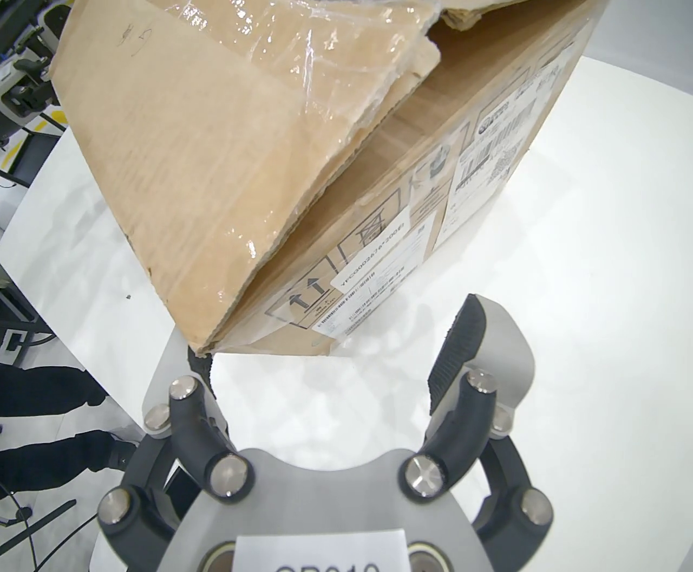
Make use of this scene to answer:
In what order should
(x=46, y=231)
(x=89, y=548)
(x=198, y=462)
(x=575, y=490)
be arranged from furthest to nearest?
(x=89, y=548)
(x=46, y=231)
(x=575, y=490)
(x=198, y=462)

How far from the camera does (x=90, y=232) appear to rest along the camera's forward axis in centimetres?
37.5

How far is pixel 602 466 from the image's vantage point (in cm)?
17.1

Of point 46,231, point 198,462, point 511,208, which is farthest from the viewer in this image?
point 46,231

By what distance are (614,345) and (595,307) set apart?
1.26 inches

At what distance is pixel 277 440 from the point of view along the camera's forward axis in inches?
9.14

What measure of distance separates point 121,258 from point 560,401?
49.9cm

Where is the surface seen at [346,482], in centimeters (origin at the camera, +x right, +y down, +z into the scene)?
(0.2, 4.3, 5.5)

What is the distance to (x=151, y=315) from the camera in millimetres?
307

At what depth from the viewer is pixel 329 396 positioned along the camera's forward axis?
234 millimetres

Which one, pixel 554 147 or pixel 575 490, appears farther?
pixel 554 147

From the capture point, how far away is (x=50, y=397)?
75.2 centimetres

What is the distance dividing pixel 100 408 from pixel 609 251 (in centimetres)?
151.4

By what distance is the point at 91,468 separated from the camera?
816 millimetres

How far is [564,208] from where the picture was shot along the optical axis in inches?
8.88

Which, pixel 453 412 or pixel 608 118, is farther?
pixel 608 118

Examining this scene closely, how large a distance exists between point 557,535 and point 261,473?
252 millimetres

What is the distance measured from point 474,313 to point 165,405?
103 millimetres

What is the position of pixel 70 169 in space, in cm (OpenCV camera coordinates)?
(-46.2, -19.6, 43.4)

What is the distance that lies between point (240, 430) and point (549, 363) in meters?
0.273

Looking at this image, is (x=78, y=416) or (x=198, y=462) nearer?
(x=198, y=462)

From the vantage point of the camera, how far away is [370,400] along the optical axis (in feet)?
0.739

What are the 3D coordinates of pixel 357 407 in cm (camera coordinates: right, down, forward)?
(1.8, 10.9, 22.6)
